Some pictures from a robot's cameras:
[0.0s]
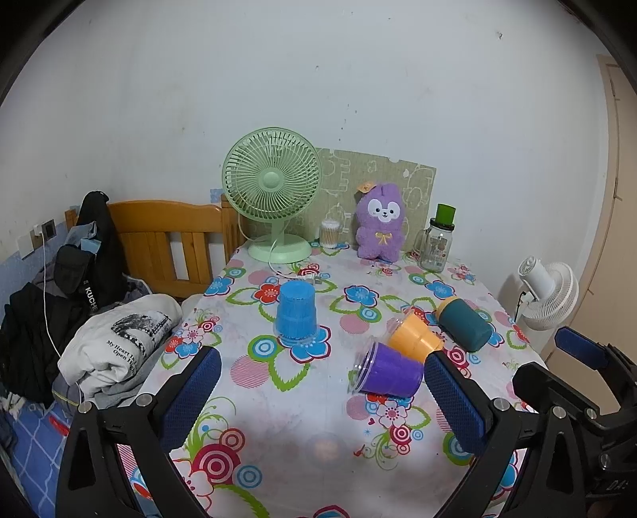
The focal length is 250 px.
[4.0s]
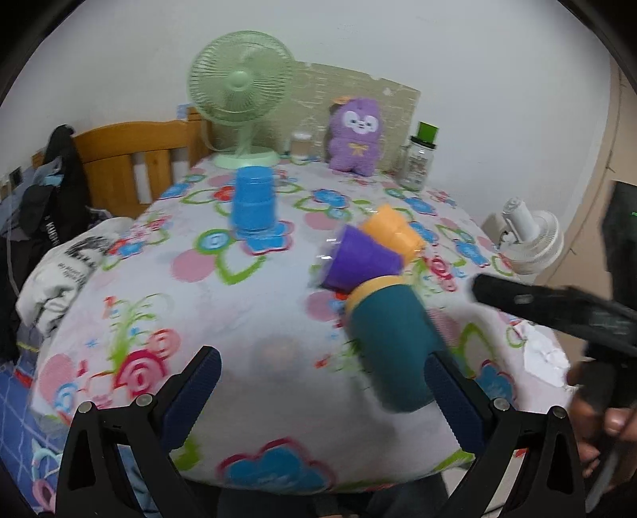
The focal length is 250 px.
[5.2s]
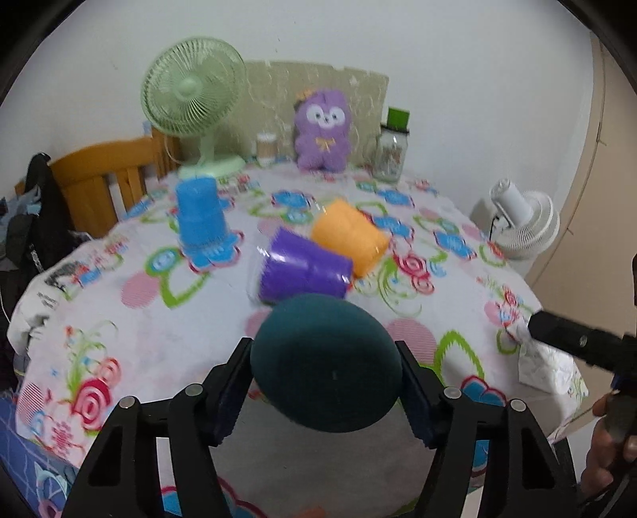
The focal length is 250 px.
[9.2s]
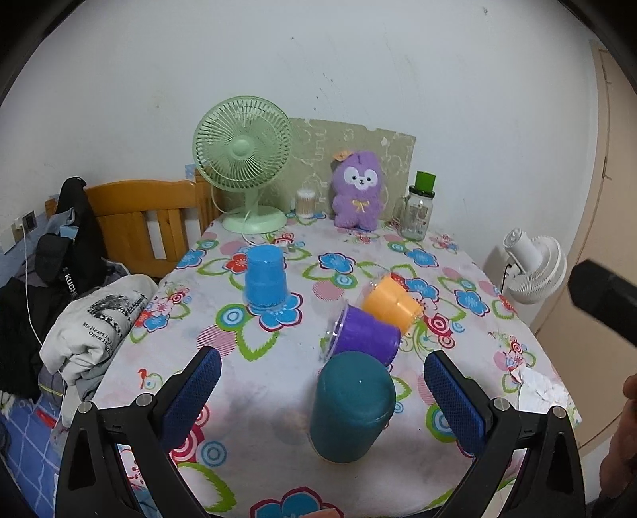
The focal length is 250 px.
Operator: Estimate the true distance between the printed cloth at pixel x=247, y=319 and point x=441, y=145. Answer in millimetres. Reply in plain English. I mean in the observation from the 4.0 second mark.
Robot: Estimated: 762mm.
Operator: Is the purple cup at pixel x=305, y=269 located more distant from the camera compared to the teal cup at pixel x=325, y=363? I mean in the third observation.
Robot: yes
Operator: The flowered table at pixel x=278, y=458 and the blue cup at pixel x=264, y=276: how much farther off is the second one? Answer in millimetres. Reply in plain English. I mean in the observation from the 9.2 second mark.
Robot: The blue cup at pixel x=264, y=276 sits 150mm further back.
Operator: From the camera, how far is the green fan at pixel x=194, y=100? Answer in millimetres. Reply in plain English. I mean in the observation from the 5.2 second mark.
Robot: That's 317mm.
